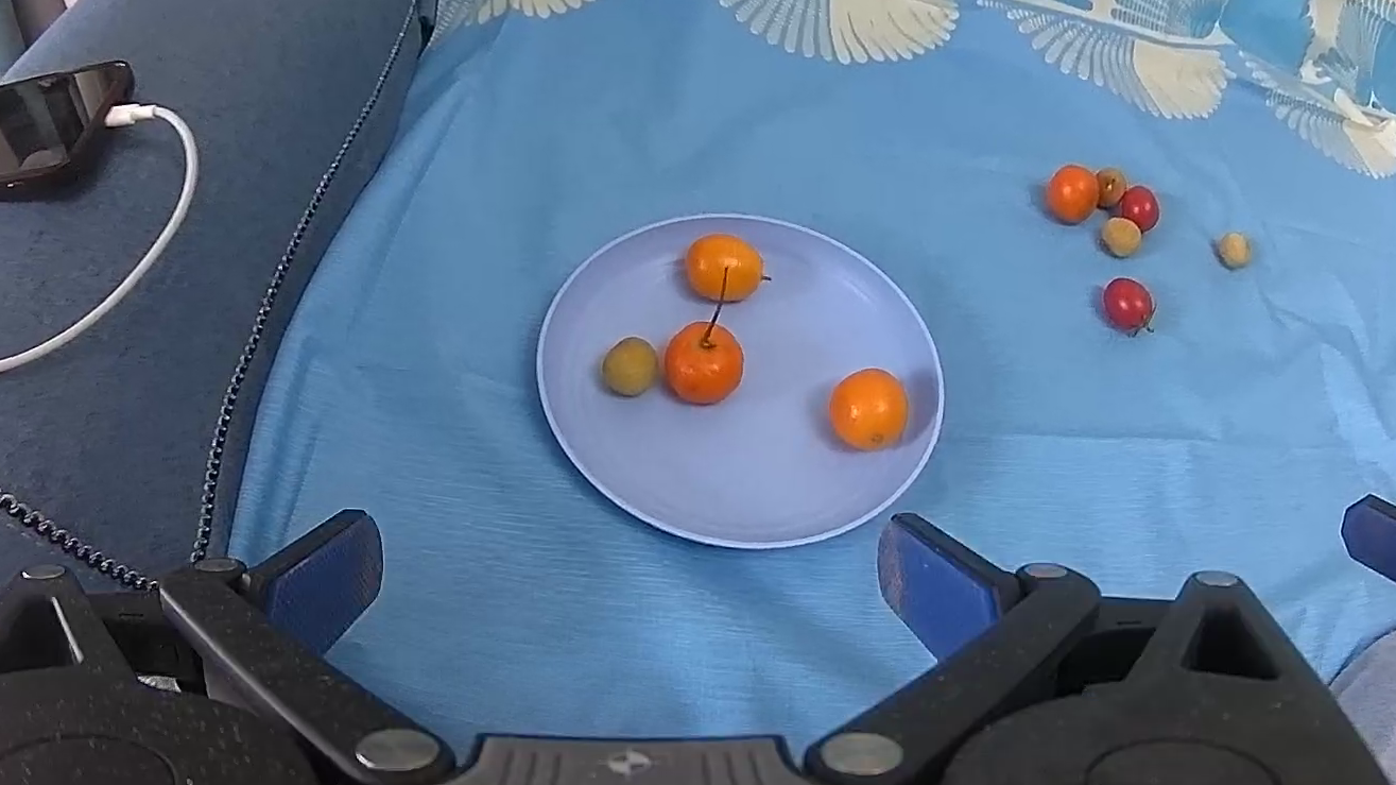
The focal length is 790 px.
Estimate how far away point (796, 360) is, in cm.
37.9
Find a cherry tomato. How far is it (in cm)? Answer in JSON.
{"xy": [1137, 206], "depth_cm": 43.8}
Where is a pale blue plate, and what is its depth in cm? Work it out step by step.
Location: (754, 471)
Edge pixels: (538, 381), (942, 381)
Apparent span = 942 - 538 = 404 px
Physical span ~ 18.8 cm
Distance = focal length * physical span / apparent span = 790 * 18.8 / 404 = 36.8 cm
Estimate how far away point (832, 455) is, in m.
0.346
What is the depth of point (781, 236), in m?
0.414
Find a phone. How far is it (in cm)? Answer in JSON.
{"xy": [17, 139], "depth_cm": 24.4}
